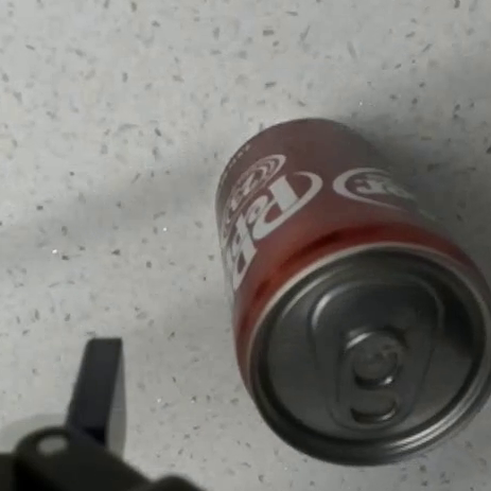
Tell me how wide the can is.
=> 5.3 cm.
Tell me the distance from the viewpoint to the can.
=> 15.9 cm.
